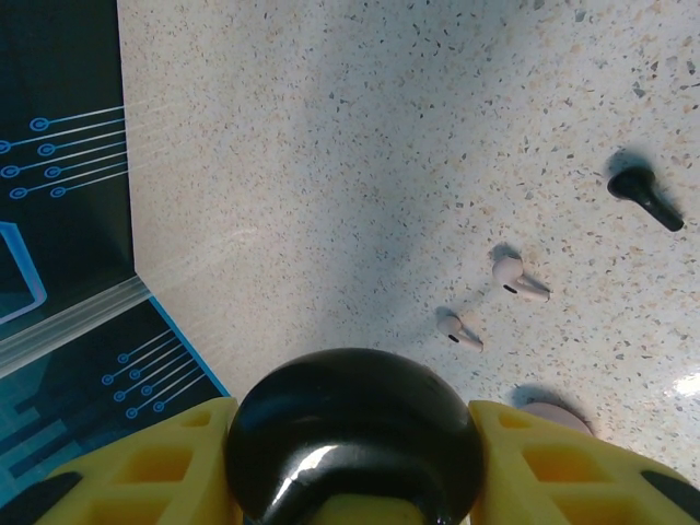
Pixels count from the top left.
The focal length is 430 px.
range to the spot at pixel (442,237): 10.2 inches
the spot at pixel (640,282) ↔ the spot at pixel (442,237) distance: 4.1 inches
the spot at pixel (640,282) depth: 7.6 inches
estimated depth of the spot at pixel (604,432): 9.6 inches
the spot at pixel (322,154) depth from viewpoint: 11.7 inches
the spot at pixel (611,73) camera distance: 6.5 inches
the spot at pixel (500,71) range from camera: 7.6 inches
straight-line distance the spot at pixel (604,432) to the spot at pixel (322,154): 9.7 inches
